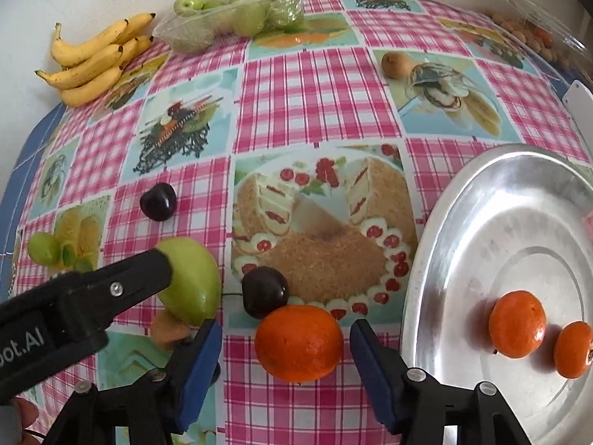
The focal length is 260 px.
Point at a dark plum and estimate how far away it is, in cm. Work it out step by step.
Position in the image: (264, 291)
Endpoints: (242, 302), (285, 277)
Size in the image = sqrt((285 - 242)**2 + (302 - 277)**2) = 50 px
Real size ~ 2.6 cm
Distance from the camera = focal length * real size / size in the image = 260 * 2.6 / 50 = 13.5 cm
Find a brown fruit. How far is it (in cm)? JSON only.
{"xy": [393, 65], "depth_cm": 15.2}
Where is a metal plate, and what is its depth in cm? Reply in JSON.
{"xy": [476, 203], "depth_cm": 11.8}
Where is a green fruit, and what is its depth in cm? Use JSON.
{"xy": [195, 282], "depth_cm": 12.8}
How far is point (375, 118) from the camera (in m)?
0.163
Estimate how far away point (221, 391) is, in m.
0.139
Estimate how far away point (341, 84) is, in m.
0.177
